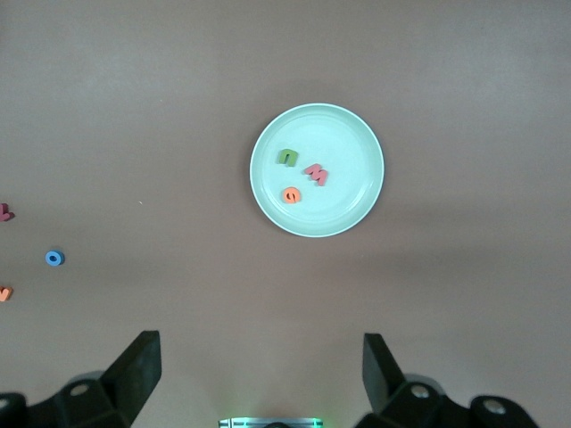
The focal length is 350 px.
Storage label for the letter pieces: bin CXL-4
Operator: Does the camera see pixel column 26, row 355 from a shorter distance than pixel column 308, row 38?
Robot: nope
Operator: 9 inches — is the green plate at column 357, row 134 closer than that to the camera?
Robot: nope
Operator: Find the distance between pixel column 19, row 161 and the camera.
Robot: It's roughly 20.7 inches from the lens.
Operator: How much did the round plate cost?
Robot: I can't tell the plate's price from a photo.
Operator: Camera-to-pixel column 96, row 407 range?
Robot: Looks like 3.9 inches.
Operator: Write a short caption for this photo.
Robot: Small colorful letter-shaped pieces on and around a plate
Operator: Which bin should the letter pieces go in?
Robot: Bin CXL-4
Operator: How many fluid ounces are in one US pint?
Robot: 16 fluid ounces
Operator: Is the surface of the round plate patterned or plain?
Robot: Plain, with no printed pattern
